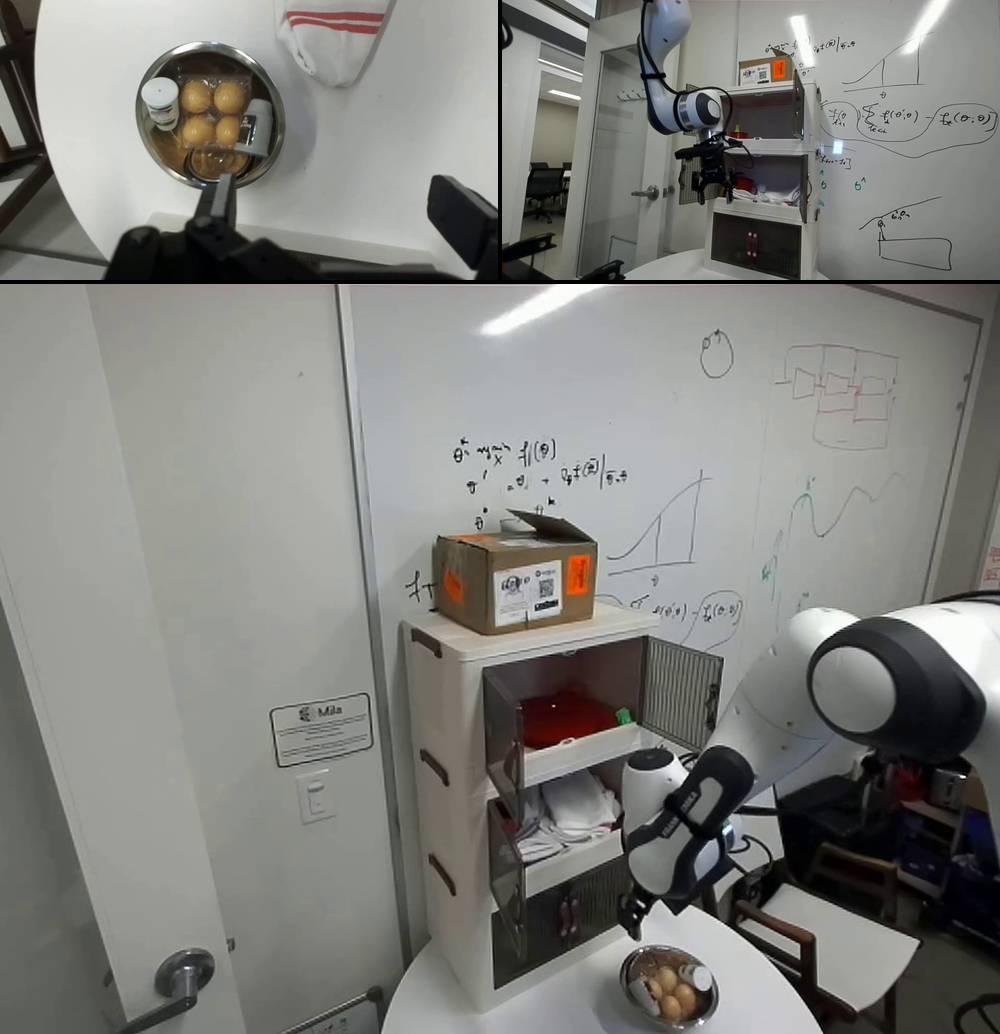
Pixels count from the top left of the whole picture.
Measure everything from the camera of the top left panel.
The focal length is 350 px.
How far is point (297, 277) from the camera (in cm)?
8.7
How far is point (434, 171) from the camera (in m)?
0.504
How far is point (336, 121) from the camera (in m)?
0.499
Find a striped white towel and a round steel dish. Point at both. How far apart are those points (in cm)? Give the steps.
Striped white towel: at (335, 44), depth ≈ 43.6 cm
Round steel dish: at (280, 121), depth ≈ 46.6 cm
Gap across the image ≈ 11.4 cm
Depth gap = 46.6 − 43.6 = 3.0 cm
Straight-line distance = √(gap across the image² + depth gap²) = √(11.4² + 3.0²) = 11.8 cm
